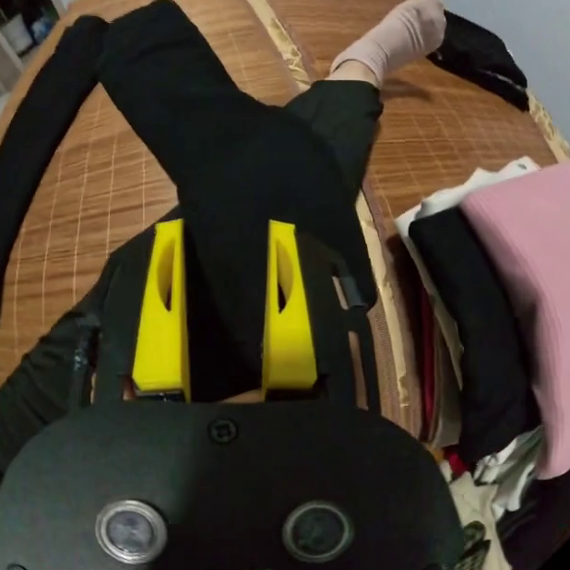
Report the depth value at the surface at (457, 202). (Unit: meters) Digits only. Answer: 0.262
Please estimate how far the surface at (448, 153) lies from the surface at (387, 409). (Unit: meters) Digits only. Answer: 0.493
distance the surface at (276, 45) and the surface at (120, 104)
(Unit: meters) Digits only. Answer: 0.424
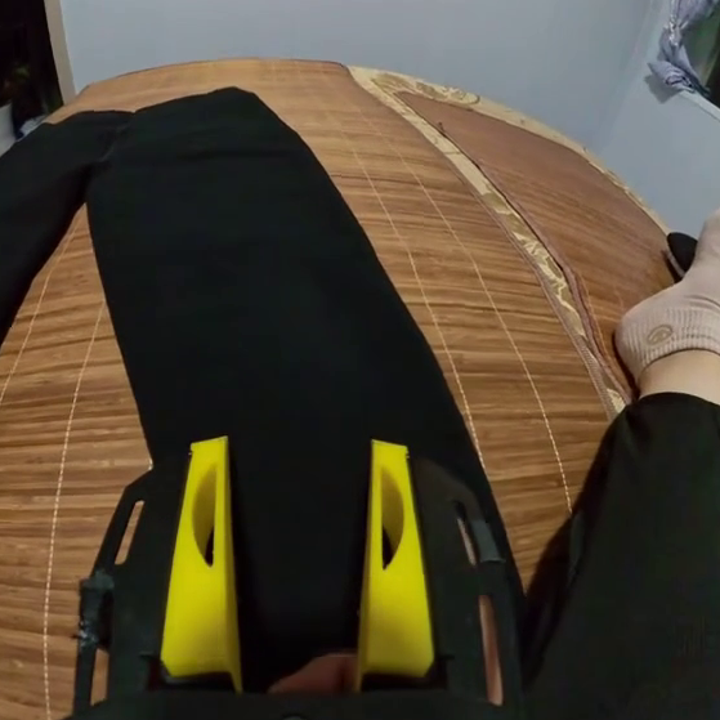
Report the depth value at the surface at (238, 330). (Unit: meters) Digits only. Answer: 0.269
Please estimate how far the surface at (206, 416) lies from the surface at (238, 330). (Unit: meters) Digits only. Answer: 0.076
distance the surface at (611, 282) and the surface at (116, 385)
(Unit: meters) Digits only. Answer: 0.632
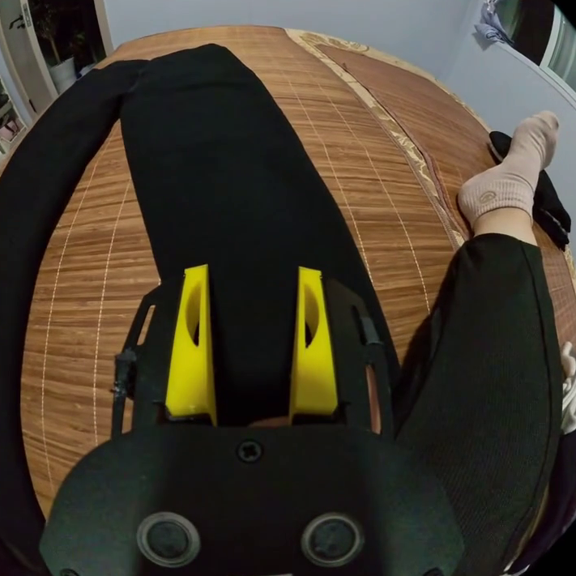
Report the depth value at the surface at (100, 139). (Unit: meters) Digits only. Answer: 0.256
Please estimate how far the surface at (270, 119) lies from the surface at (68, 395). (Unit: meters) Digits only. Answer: 0.469
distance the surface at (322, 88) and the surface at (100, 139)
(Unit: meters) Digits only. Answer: 0.498
